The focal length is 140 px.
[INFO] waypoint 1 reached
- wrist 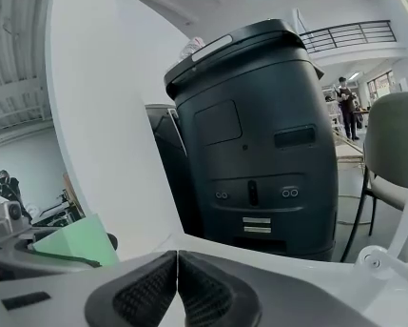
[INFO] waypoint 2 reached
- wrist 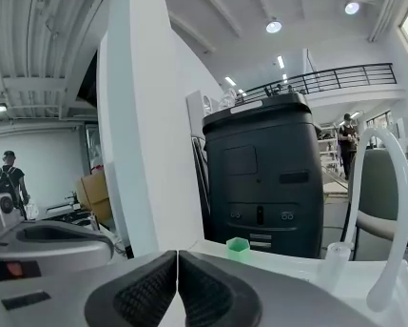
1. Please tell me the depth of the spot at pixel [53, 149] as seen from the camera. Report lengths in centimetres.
About 216.2 cm
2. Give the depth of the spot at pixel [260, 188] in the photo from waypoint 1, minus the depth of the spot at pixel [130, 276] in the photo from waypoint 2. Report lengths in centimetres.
39.8 cm
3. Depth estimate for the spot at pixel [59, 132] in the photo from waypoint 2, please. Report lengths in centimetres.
About 228.7 cm
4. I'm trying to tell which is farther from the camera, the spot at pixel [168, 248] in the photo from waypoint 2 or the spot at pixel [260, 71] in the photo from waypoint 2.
The spot at pixel [260, 71] in the photo from waypoint 2
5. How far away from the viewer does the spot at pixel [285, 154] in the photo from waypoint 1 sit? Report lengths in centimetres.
About 39.9 cm
